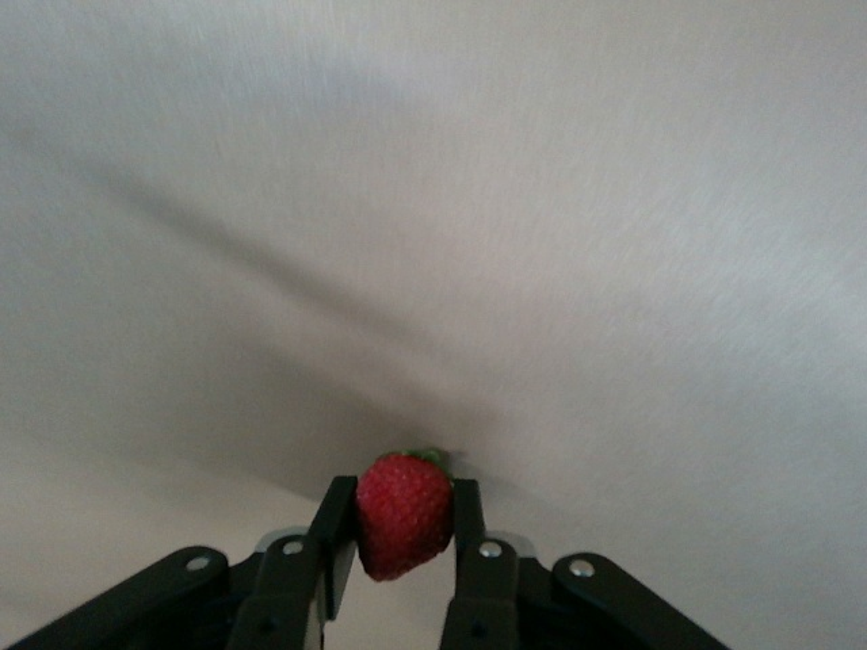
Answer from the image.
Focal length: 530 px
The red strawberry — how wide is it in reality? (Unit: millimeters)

25 mm

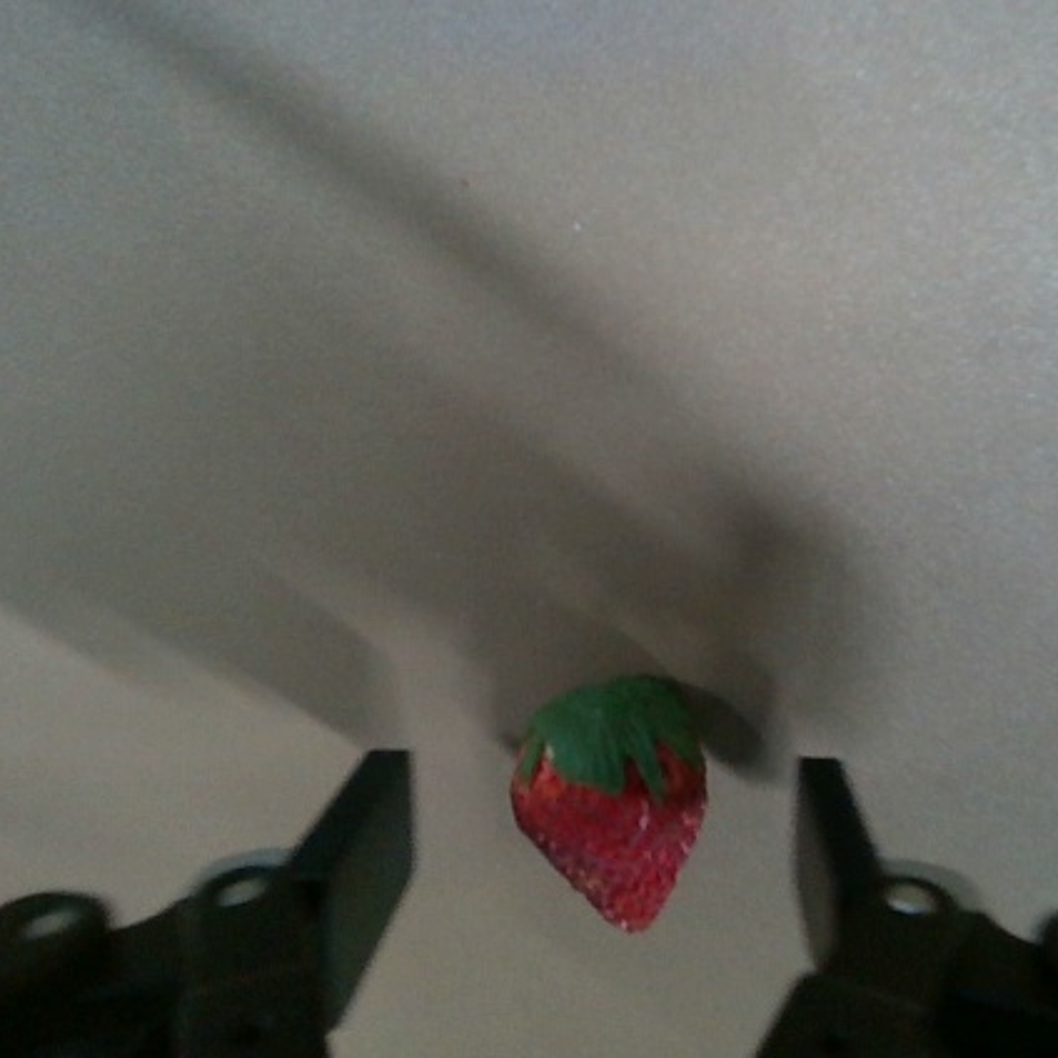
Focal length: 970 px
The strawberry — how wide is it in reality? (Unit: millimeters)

31 mm

